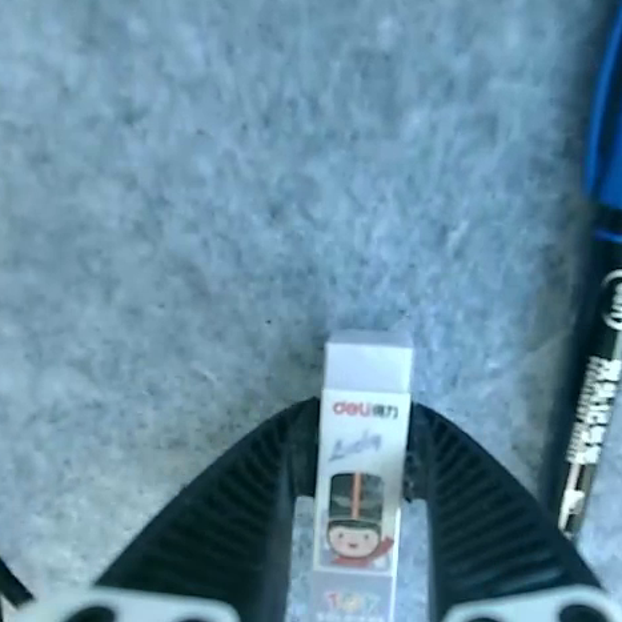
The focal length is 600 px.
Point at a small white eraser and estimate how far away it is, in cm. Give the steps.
Location: (365, 445)
Endpoints: (316, 476), (402, 483)
Apparent size = √((402 − 316)² + (483 − 476)²) = 86 px
Real size ≈ 1.6 cm
Distance = focal length × real size ÷ apparent size = 600 × 1.6 ÷ 86 = 11.2 cm
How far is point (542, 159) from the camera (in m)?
0.107
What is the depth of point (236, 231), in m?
0.114
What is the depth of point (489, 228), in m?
0.112
